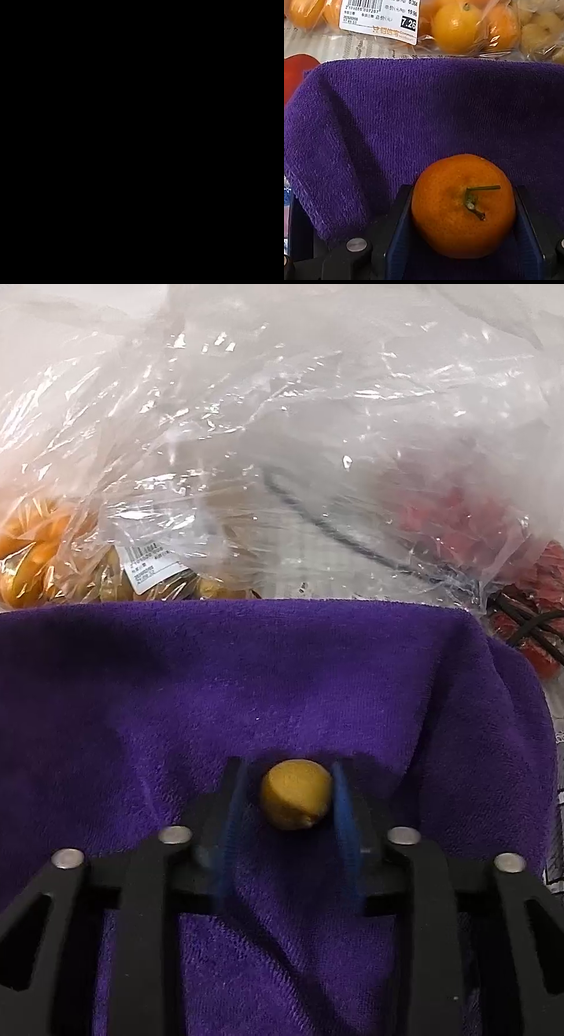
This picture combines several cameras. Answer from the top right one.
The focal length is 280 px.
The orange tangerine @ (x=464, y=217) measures 38 millimetres across.
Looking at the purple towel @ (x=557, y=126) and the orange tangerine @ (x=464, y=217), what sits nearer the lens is the orange tangerine.
